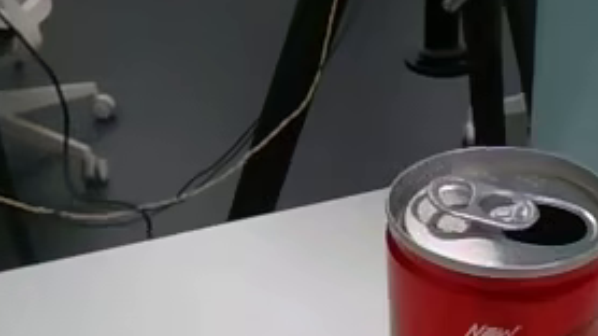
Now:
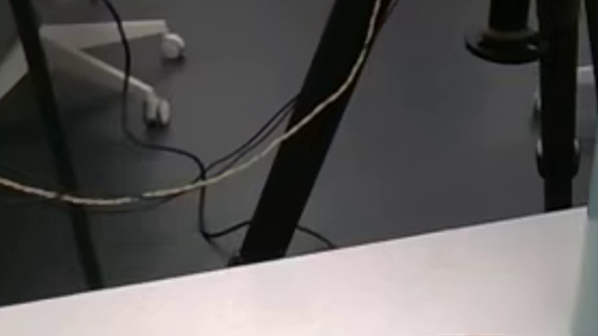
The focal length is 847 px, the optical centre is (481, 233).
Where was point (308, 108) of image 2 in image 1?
[272, 126]
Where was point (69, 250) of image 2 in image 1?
hidden
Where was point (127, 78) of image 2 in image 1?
[67, 139]
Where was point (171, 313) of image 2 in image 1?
[216, 247]
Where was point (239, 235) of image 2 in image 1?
hidden
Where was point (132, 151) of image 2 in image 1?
[74, 210]
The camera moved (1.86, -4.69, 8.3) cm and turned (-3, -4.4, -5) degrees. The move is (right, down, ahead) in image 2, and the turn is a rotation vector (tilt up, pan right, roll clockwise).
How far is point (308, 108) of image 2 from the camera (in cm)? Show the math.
Same point in image 1: (272, 126)
Lens distortion: small
Without the rotation = (272, 126) rotated by (3, 4.4, 5) degrees = (350, 68)
Disparity in x = 350 − 308 = 42 px
Pixels from centre = 350 − 481 = -131 px
Depth = (focal length × move right − pixels from centre × move ahead) ÷ disparity = (847 × 1.86 − (-131) × 8.3) ÷ 42 = (1575.42 − (-1087.3)) ÷ 42 = 2662.72 ÷ 42 = 63.4 cm
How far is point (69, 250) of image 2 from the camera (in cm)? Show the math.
Same point in image 1: hidden, so can't triangulate
Depth ≈ 161.4 cm
